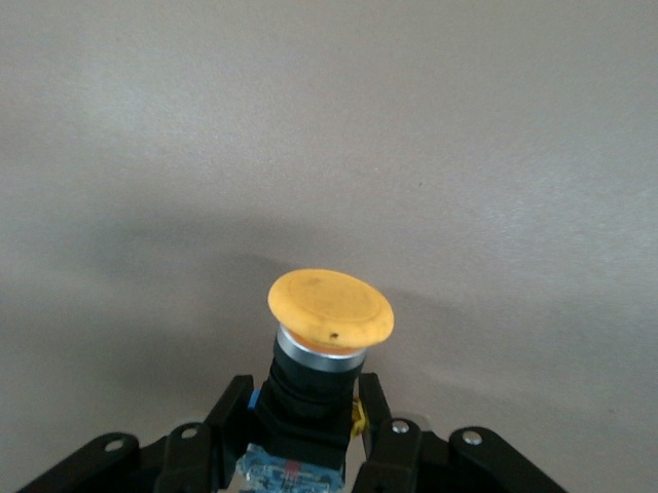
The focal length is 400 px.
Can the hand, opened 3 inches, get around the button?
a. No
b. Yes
b
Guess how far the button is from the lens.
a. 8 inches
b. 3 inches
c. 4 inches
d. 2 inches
c
